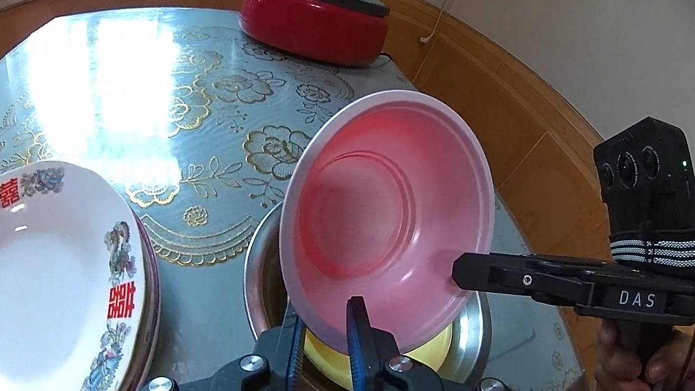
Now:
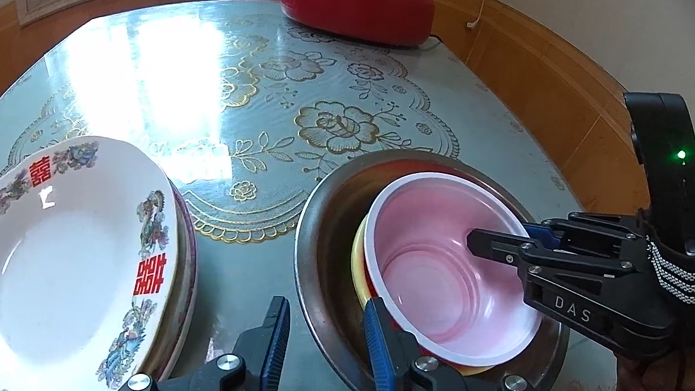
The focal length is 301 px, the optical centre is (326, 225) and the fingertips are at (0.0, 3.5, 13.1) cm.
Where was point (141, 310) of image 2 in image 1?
[117, 332]
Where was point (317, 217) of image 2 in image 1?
[264, 242]
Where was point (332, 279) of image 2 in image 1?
[277, 300]
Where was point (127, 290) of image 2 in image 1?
[100, 313]
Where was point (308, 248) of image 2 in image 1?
[257, 270]
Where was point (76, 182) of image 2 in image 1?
[44, 206]
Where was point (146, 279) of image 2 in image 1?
[118, 304]
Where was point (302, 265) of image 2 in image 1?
[250, 287]
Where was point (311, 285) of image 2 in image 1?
[258, 306]
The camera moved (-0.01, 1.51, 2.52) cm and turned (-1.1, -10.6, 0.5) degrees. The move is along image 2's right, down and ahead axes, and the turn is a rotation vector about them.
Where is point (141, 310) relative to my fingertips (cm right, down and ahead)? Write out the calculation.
In image 1: (117, 332)
Lens distortion: too large to triangulate
Estimated depth ≈ 11.2 cm
Right of the camera ≈ -8.3 cm
Down from the camera ≈ 3.8 cm
Offset = (right, down, depth) - fingertips = (-8.3, 3.8, 11.2) - (0.0, 3.5, 13.1) = (-8.3, 0.3, -1.9) cm
Between the fingers? no
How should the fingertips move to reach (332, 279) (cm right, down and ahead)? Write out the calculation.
In image 1: (277, 300)
Lens distortion: too large to triangulate
Estimated depth ≈ 14.3 cm
Right of the camera = (x - centre x) · depth / focal length = (332 - 326) · 14.3 / 301 = 0.3 cm
Down from the camera = (y - centre y) · depth / focal length = (279 - 225) · 14.3 / 301 = 2.6 cm
Offset = (right, down, depth) - fingertips = (0.3, 2.6, 14.3) - (0.0, 3.5, 13.1) = (0.3, -0.9, 1.2) cm
Between the fingers? maybe
